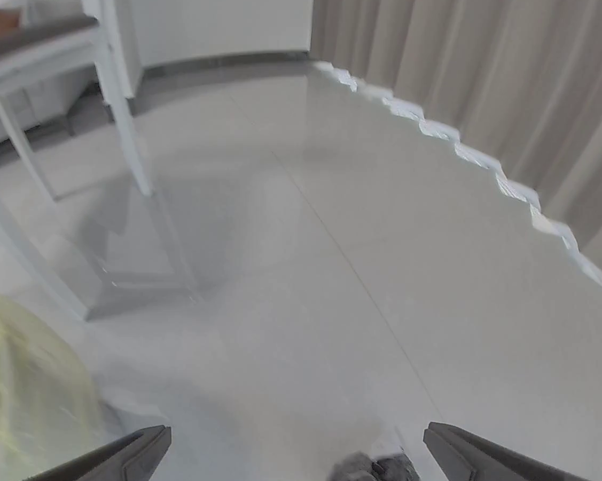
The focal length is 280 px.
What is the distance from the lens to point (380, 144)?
0.91 metres

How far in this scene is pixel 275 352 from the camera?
14.72 inches

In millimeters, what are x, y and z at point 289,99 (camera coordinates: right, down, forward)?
(-47, -631, 1200)

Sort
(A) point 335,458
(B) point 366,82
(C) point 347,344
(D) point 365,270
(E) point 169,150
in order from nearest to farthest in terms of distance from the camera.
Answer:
(A) point 335,458, (C) point 347,344, (D) point 365,270, (E) point 169,150, (B) point 366,82

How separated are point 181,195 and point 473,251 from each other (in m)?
0.68

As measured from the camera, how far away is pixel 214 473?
0.25 meters

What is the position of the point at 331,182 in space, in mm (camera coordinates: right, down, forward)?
(76, -148, 706)

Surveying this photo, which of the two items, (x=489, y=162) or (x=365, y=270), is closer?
(x=365, y=270)

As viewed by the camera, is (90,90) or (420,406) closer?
(420,406)

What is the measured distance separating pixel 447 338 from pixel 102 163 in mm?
1028

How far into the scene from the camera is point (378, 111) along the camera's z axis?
1.17m

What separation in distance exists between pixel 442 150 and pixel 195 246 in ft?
2.93

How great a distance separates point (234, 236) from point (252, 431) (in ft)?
1.18

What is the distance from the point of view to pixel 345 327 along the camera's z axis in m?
0.41

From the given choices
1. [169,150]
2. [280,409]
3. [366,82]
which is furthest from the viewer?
[366,82]

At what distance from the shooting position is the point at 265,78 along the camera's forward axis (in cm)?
149.5

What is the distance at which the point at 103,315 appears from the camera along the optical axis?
1.294 feet

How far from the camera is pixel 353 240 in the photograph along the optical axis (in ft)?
1.81

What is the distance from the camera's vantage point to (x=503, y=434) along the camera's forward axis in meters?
0.29

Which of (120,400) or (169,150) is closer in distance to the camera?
(120,400)

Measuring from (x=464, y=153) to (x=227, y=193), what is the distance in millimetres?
866

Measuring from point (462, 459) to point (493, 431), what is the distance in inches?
15.40

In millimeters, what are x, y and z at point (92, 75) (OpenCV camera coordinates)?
(-1189, -1020, 1295)
